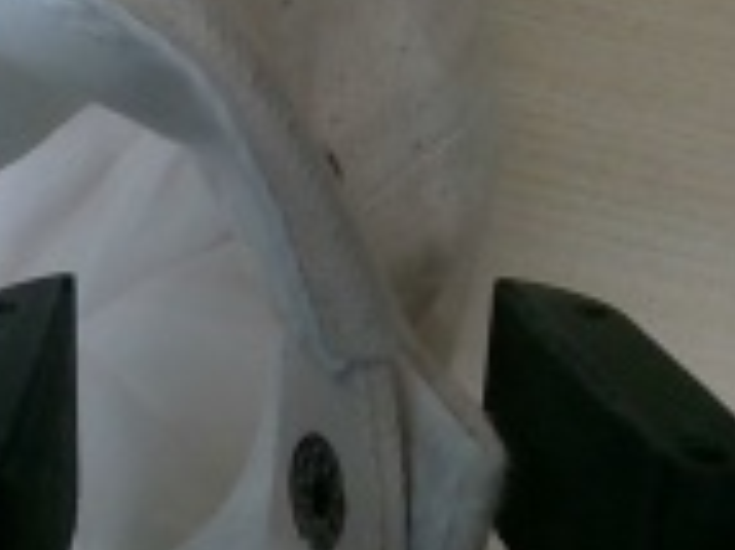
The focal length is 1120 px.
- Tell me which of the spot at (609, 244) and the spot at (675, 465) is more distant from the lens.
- The spot at (609, 244).
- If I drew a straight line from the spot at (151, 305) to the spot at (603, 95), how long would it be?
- 0.077 m.
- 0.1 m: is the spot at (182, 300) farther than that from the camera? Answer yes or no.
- Yes.
